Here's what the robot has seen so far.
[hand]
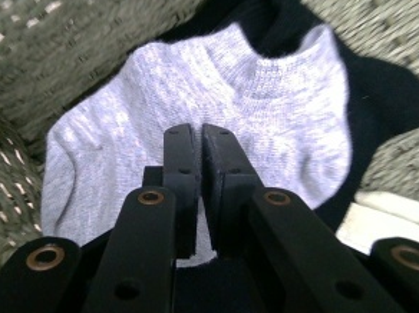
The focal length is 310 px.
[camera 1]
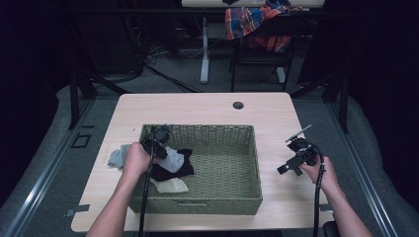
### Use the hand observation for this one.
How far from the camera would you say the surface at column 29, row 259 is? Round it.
Its depth is about 6 cm.

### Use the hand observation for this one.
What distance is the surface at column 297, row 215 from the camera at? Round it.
Roughly 7 cm from the viewpoint.

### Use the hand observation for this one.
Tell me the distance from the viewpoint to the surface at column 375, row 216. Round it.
Estimated at 15 cm.

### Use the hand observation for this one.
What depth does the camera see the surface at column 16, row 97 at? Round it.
I'd estimate 15 cm.

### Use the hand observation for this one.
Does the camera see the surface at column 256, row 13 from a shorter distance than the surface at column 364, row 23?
Yes.

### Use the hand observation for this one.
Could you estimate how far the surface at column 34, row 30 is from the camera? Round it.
It's 13 cm away.

